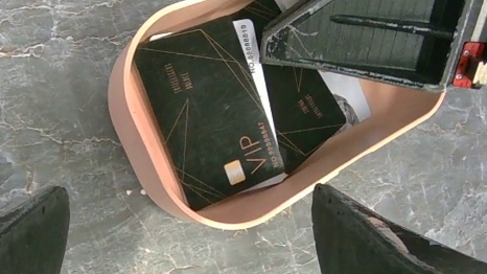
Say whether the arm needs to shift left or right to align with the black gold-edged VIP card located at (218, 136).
right
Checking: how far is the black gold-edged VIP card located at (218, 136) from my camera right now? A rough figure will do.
23 cm
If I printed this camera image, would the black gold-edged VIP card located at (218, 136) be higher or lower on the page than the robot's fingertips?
higher
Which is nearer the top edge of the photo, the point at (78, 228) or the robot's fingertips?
the robot's fingertips
